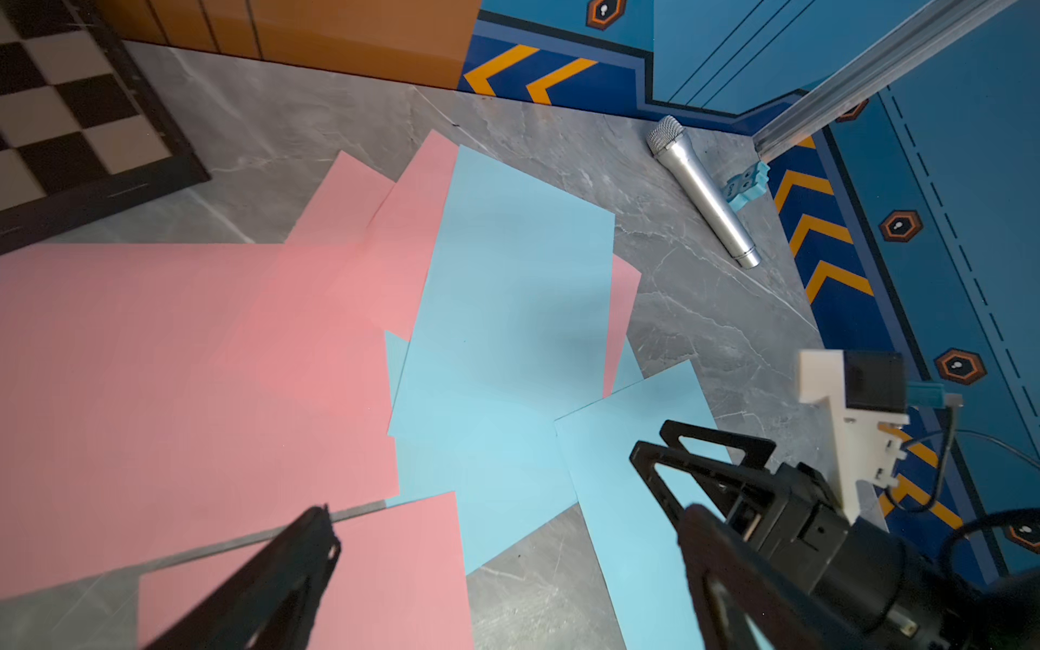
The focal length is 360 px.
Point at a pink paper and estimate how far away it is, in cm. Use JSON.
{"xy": [395, 601], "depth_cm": 28.0}
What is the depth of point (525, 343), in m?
0.38
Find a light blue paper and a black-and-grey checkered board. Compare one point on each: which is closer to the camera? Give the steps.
Light blue paper: pixel (507, 350), depth ~ 36.6 cm
Black-and-grey checkered board: pixel (77, 131), depth ~ 24.6 cm
Compare the depths: 24.6 < 36.6
Closer: black-and-grey checkered board
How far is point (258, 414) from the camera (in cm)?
27.7
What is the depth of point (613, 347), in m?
0.42
